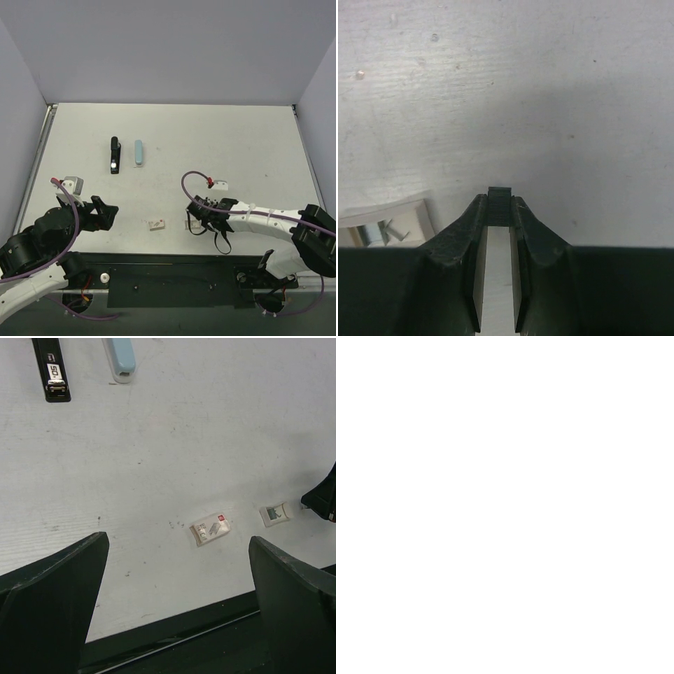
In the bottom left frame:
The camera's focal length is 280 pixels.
- the open tray at (275, 513) to the surface at (171, 415) dist: 0.230 m.
- viewer distance to the open tray at (275, 513): 0.443 m.
- camera-to-surface at (116, 557) distance: 0.351 m.
- depth of the surface at (126, 518): 0.369 m.
- the surface at (220, 527) depth: 0.388 m.
- the surface at (33, 618) to the surface at (280, 477) dist: 0.461 m.
